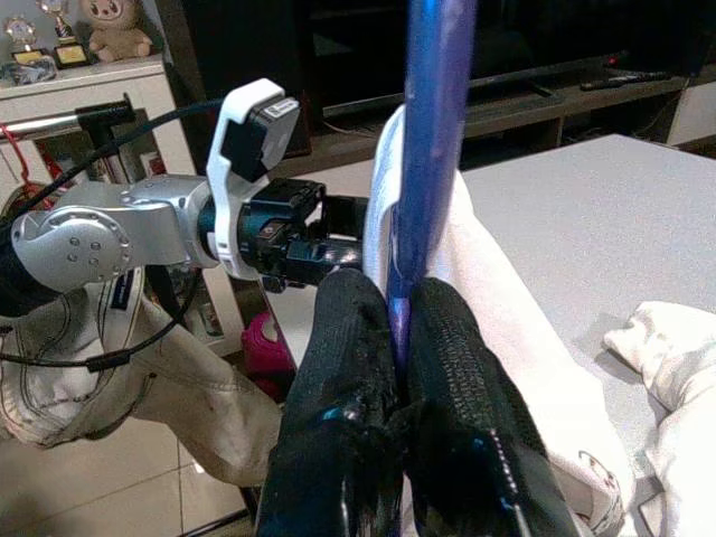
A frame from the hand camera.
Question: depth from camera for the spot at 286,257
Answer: 0.240 meters or so.

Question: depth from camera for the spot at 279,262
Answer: 0.244 meters or so.

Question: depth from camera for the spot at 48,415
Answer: 0.412 meters or so.

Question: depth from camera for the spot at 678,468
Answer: 0.249 meters or so.

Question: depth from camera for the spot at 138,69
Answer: 1.003 meters or so.

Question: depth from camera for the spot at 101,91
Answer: 1.005 meters or so.

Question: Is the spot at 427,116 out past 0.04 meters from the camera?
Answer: yes

